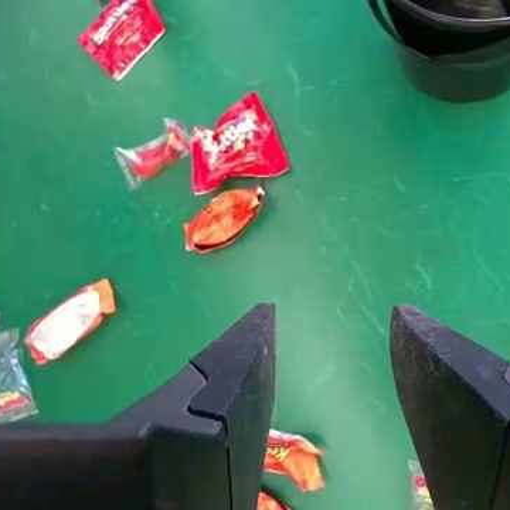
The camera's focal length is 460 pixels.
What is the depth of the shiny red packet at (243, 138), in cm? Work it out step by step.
Physical span ≈ 7.0 cm
Edges: (192, 151), (275, 131)
Span in pixels = √((275 - 192)² + (151 - 131)²) = 85 px
Depth = focal length · physical span / span in pixels = 460 · 7.0 / 85 = 37.9 cm
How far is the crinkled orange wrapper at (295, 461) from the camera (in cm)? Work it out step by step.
Physical span ≈ 2.8 cm
Edges: (292, 479), (301, 436)
Span in pixels = √((301 - 292)² + (479 - 436)²) = 44 px
Depth = focal length · physical span / span in pixels = 460 · 2.8 / 44 = 29.3 cm
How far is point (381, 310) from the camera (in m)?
0.341
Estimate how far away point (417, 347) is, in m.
0.087
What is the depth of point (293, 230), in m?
0.369
